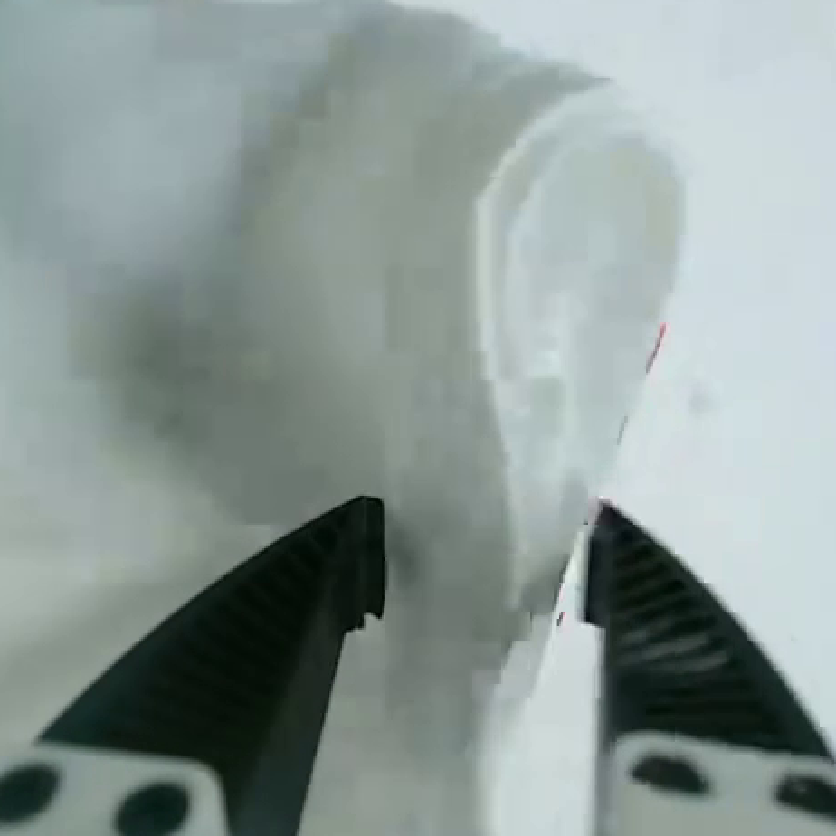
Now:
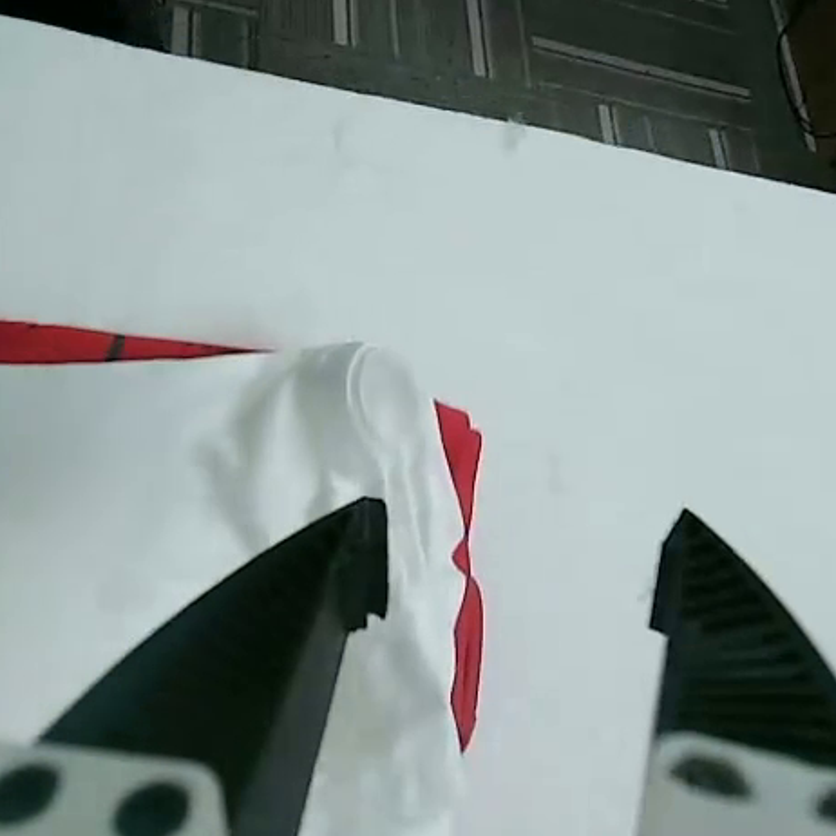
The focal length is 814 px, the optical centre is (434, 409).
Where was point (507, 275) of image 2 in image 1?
[726, 106]
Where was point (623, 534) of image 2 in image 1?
[755, 506]
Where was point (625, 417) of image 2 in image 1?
[807, 353]
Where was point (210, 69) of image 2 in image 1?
out of view
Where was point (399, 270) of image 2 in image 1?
[588, 45]
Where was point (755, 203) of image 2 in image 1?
out of view
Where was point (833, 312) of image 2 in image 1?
out of view
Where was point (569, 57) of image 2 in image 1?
out of view
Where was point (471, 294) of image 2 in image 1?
[672, 116]
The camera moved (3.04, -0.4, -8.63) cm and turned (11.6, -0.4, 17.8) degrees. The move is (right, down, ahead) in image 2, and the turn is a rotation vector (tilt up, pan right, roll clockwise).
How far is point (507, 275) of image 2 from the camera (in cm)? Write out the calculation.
Match in image 1: (726, 106)
Lens distortion: small
With the camera's turn undone = (726, 106) rotated by (-11.6, 0.4, -17.8) degrees = (638, 210)
Disparity in x = 638 − 507 = 131 px
Pixels from centre = 638 − 434 = 204 px
Depth = (focal length × move right − pixels from centre × move ahead) ÷ disparity = (814 × 3.04 − 204 × (-8.63)) ÷ 131 = (2474.56 − (-1760.52)) ÷ 131 = 4235.08 ÷ 131 = 32.3 cm
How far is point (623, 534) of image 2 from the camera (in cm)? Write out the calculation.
Match in image 1: (755, 506)
Lens distortion: small
With the camera's turn undone = (755, 506) rotated by (-11.6, 0.4, -17.8) degrees = (813, 567)
Disparity in x = 813 − 623 = 190 px
Pixels from centre = 813 − 434 = 379 px
Depth = (focal length × move right − pixels from centre × move ahead) ÷ disparity = (814 × 3.04 − 379 × (-8.63)) ÷ 190 = (2474.56 − (-3270.77)) ÷ 190 = 5745.33 ÷ 190 = 30.2 cm
